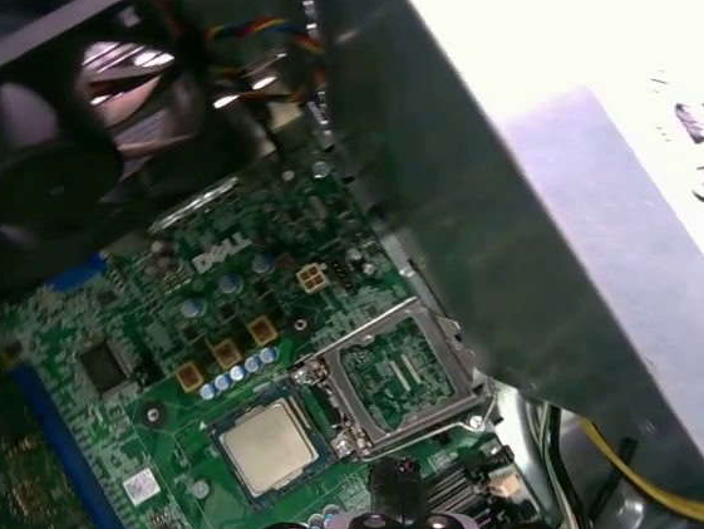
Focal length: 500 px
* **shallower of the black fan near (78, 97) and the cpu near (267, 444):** The black fan.
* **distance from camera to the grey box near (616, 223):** 8.2 centimeters.
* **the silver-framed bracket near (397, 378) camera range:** 21.9 centimeters.
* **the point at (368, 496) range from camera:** 21.0 centimeters.
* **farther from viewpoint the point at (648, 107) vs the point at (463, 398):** The point at (463, 398).
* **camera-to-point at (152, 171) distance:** 16.9 centimeters.
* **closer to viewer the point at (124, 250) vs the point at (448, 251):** The point at (448, 251).
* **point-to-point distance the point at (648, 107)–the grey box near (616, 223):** 2.1 centimeters.
